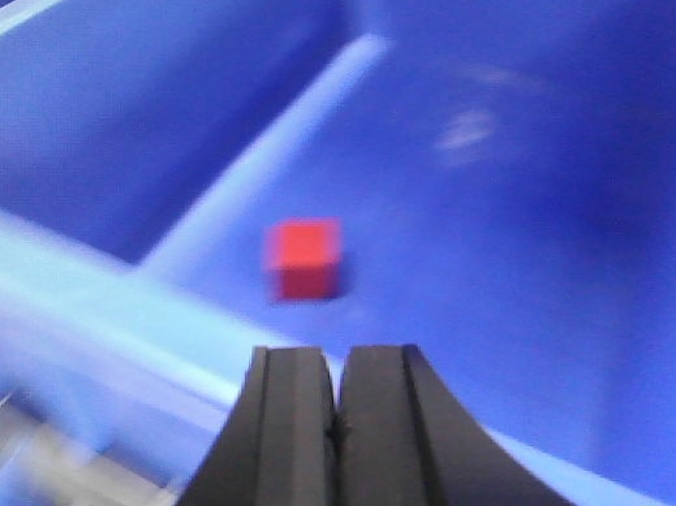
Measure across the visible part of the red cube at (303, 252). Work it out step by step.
Real size ≈ 4.9 cm
Opposite edges: (303, 219), (303, 298)
Apparent size = 298 - 219 = 79 px
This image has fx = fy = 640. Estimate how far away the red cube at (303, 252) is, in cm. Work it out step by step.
Depth = focal length * real size / apparent size = 640 * 4.9 / 79 = 39.7 cm
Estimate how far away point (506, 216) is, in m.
0.458
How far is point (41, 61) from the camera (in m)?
0.332
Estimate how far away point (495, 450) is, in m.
0.082
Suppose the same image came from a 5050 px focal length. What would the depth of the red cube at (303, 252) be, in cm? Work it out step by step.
Depth = focal length * real size / apparent size = 5050 * 4.9 / 79 = 313.2 cm
